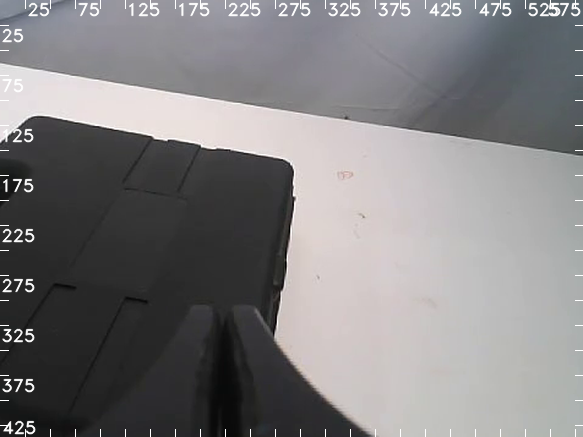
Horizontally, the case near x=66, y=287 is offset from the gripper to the left.
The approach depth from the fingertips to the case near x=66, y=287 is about 0.169m.
